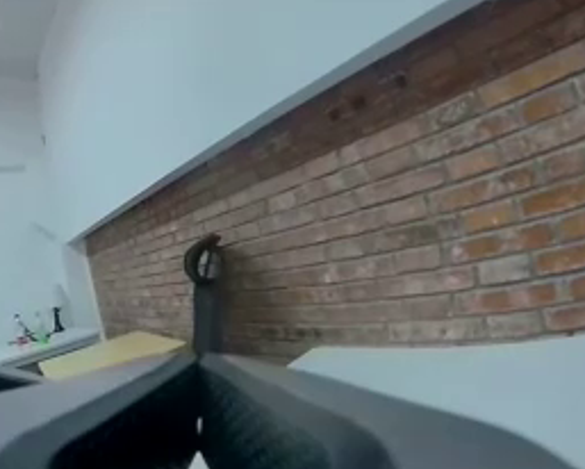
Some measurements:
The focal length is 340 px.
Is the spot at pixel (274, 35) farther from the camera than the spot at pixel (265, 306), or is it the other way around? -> The spot at pixel (265, 306) lies farther out.
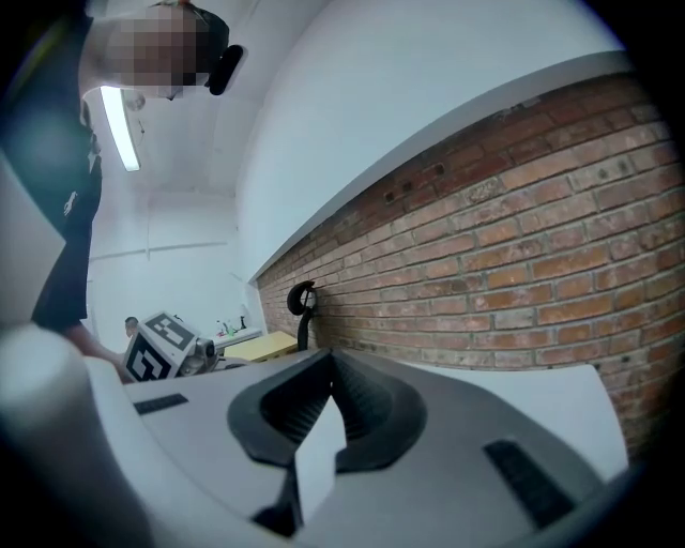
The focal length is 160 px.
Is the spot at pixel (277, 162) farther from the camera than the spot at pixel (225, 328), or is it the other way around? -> The spot at pixel (225, 328) lies farther out.
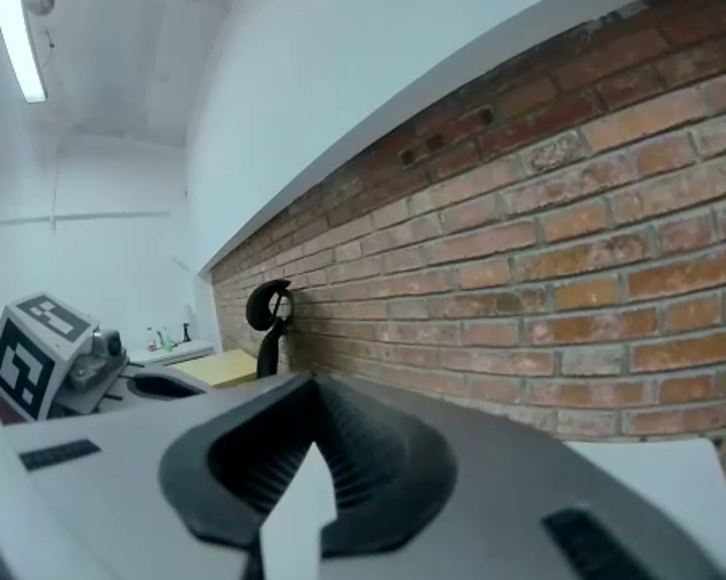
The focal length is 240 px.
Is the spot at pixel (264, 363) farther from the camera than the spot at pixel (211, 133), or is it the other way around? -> The spot at pixel (211, 133) lies farther out.
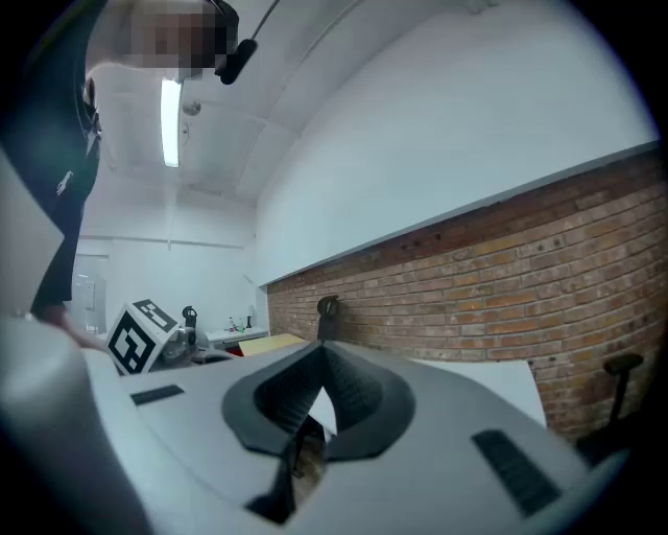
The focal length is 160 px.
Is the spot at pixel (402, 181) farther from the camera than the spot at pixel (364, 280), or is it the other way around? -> The spot at pixel (364, 280) lies farther out.
